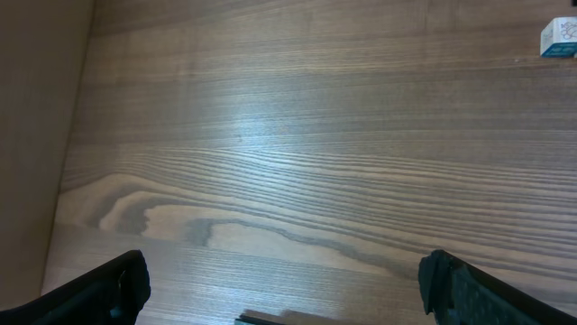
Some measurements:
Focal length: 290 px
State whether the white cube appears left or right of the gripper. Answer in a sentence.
With the gripper as reference, the white cube sits to the right.
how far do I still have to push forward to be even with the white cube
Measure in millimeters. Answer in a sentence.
The along-axis distance from the fingertips to the white cube works out to 284 millimeters.
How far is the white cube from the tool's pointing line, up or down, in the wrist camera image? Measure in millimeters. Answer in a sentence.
To line the gripper up with the white cube in its own frame, it must move 61 millimeters up.
